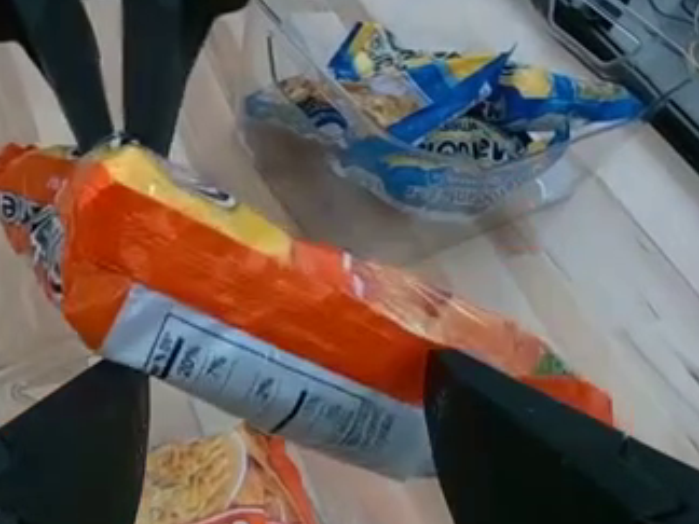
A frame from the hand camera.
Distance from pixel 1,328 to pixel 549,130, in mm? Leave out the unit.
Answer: 341
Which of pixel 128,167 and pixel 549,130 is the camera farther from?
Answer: pixel 549,130
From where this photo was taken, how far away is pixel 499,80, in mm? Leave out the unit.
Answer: 444
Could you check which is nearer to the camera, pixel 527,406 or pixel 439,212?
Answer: pixel 527,406
